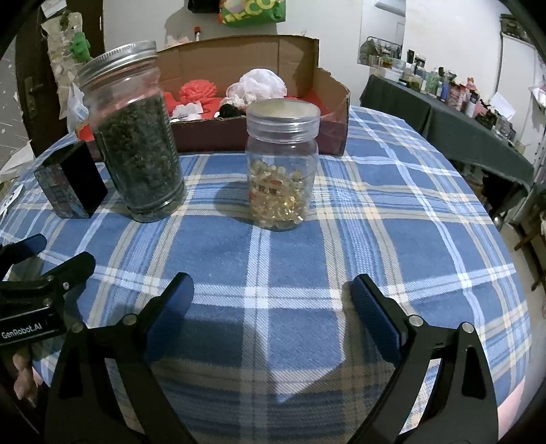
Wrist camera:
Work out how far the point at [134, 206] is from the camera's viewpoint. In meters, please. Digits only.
0.135
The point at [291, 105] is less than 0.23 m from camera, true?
yep
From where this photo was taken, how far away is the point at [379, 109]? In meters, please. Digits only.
0.909
